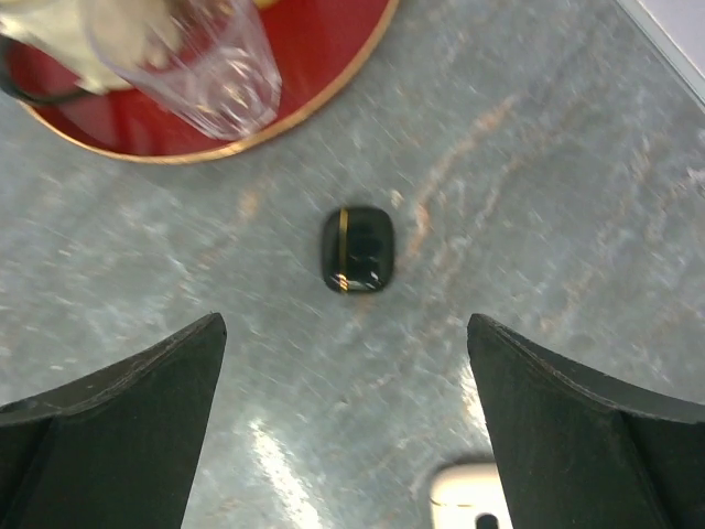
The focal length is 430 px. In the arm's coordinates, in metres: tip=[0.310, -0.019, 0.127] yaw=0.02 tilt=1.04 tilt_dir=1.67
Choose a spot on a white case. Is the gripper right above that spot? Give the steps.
White case: at (468, 501)
Where the gripper would land: (372, 331)
Gap right in the image: about 0.051 m
Gap up in the image: about -0.089 m
Image right, in the arm's axes = (cos(yaw), sin(yaw)) = (cos(0.02), sin(0.02)) = (1.000, 0.020)
Image up, in the arm's axes = (-sin(yaw), cos(yaw)) = (-0.020, 1.000)
Move = gap right * image right + gap up * image up = 0.051 * (1.000, 0.020) + (-0.089) * (-0.020, 1.000) = (0.053, -0.088) m
Goal = tip + move = (0.310, -0.019) + (0.053, -0.088) = (0.363, -0.107) m
Length of the move = sqrt(0.053^2 + (-0.088)^2) = 0.103 m
Lined up (within 0.02 m)? 0.103 >= 0.02, so no
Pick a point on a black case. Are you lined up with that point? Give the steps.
Black case: at (358, 250)
Where the gripper would land: (372, 331)
Gap right in the image: about -0.005 m
Gap up in the image: about 0.045 m
Image right, in the arm's axes = (cos(yaw), sin(yaw)) = (cos(0.02), sin(0.02)) = (1.000, 0.020)
Image up, in the arm's axes = (-sin(yaw), cos(yaw)) = (-0.020, 1.000)
Move = gap right * image right + gap up * image up = -0.005 * (1.000, 0.020) + 0.045 * (-0.020, 1.000) = (-0.006, 0.045) m
Goal = tip + move = (0.310, -0.019) + (-0.006, 0.045) = (0.304, 0.026) m
Length of the move = sqrt((-0.006)^2 + 0.045^2) = 0.045 m
Lined up (within 0.02 m)? 0.045 >= 0.02, so no
